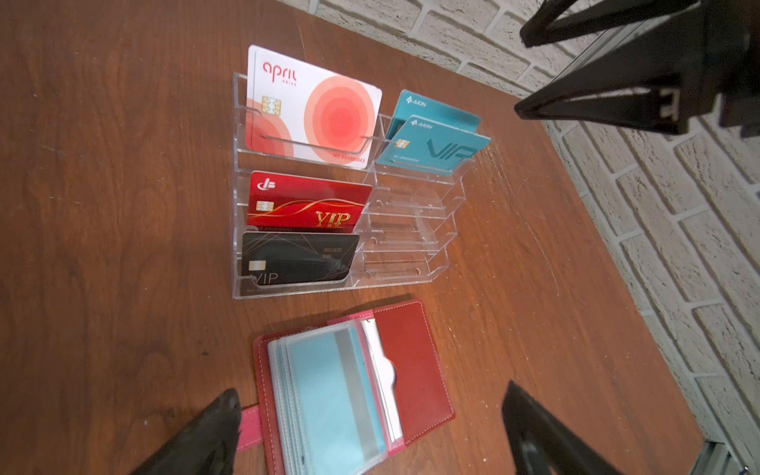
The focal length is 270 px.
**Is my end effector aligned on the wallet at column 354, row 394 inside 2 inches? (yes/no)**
no

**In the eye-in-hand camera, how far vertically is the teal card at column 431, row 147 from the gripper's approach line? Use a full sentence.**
On the wrist cam picture, the teal card at column 431, row 147 is away from where the fingers aim, vertically, by 2.2 inches up.

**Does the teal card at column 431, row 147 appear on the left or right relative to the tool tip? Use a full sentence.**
From the hand's current position, the teal card at column 431, row 147 is to the right.

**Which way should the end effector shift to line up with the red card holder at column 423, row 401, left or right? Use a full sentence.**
From the hand's current position, the red card holder at column 423, row 401 is to the right.

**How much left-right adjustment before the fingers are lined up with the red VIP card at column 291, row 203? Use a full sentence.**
The lateral move that lines the hand up with the red VIP card at column 291, row 203 is 2.2 inches left.

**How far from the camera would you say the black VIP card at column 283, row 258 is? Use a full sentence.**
From the lens, the black VIP card at column 283, row 258 is about 7.8 inches away.

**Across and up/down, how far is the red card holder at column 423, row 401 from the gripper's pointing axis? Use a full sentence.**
The alignment correction needed for the red card holder at column 423, row 401 in the end effector's frame is 1.8 inches right and 5.1 inches down.

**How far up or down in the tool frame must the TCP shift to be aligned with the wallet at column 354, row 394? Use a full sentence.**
For the arm to point straight at the wallet at column 354, row 394, its up/down shift in the gripper's frame is 3.7 inches down.

